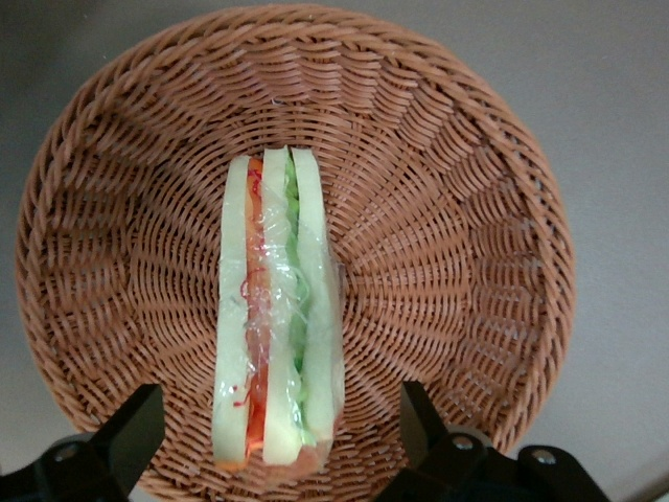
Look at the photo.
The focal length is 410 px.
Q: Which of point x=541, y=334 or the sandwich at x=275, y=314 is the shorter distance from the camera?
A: The sandwich at x=275, y=314 is closer to the camera.
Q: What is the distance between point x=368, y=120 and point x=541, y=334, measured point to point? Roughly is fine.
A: Roughly 15 centimeters.
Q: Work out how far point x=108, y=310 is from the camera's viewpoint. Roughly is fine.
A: It's roughly 25 centimeters from the lens.
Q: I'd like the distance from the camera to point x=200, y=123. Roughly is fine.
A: That's 23 centimeters.
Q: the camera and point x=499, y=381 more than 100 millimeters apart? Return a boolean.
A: True
